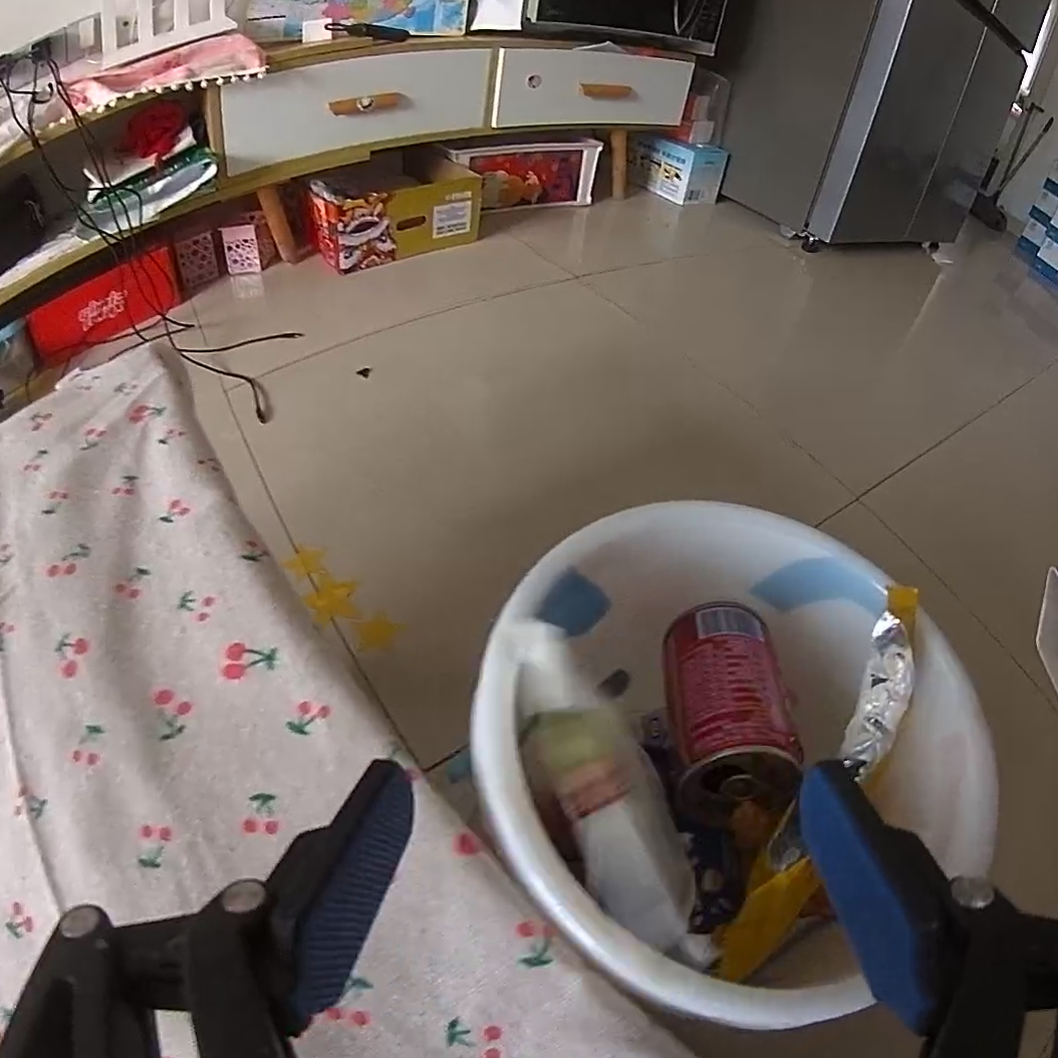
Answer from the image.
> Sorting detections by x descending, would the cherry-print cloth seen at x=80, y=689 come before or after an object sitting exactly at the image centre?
After.
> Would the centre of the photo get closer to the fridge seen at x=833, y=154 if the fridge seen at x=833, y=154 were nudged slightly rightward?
No.
